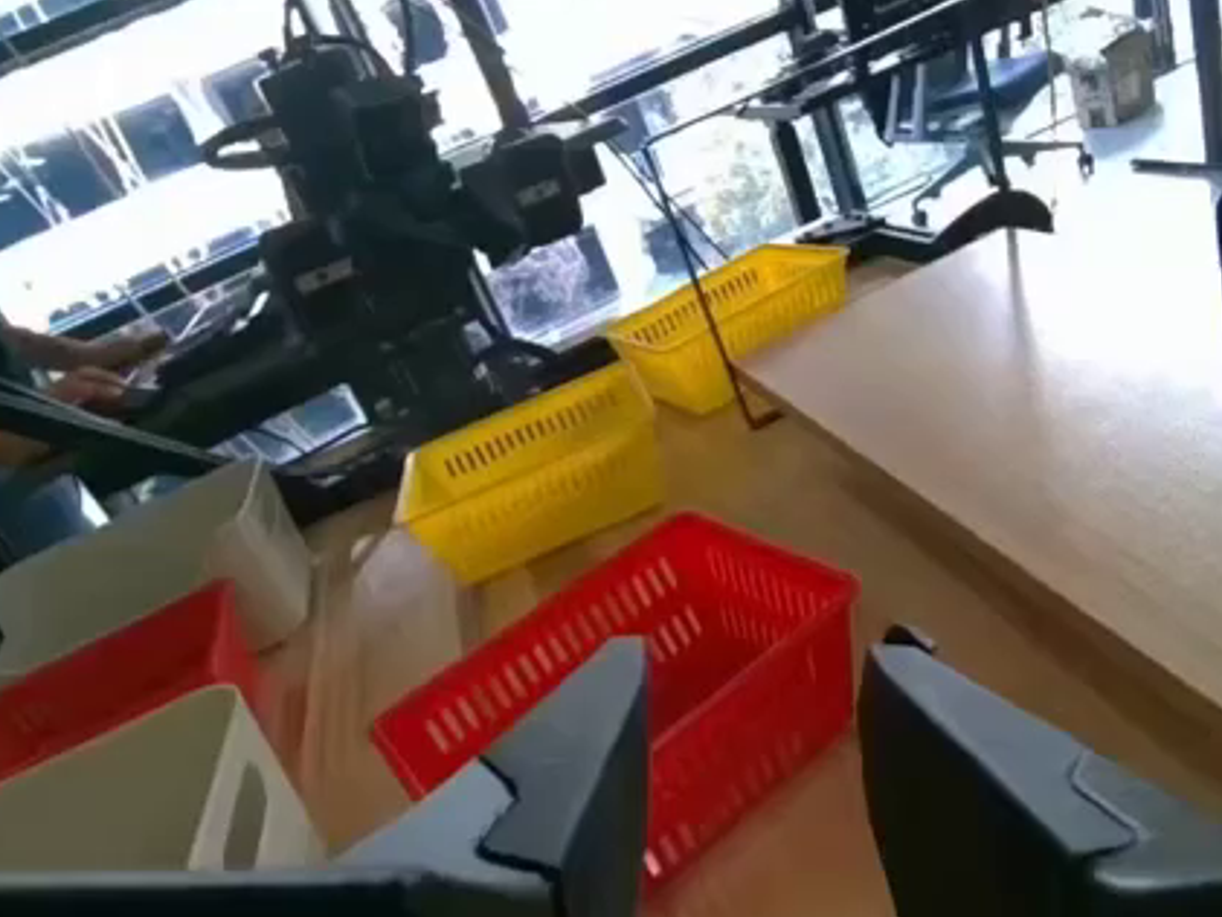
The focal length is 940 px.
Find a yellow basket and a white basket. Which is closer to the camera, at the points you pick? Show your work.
Yellow basket: at (547, 471), depth ≈ 51.9 cm
White basket: at (161, 555), depth ≈ 61.7 cm
Compare the depths: 51.9 < 61.7
Answer: yellow basket
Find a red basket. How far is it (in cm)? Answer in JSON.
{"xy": [741, 610], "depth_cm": 36.8}
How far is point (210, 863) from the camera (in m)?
0.288
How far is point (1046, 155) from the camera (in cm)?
340.8
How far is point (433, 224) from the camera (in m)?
0.530
